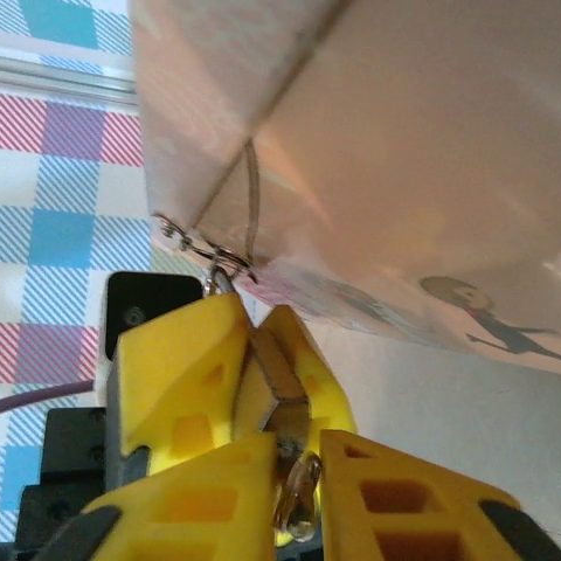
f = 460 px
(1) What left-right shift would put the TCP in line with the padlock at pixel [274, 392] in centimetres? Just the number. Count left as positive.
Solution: +0.5
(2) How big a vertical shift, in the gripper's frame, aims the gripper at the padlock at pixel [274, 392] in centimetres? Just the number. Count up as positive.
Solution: +1.2
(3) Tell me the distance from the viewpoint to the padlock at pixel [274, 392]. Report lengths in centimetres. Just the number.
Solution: 9.1
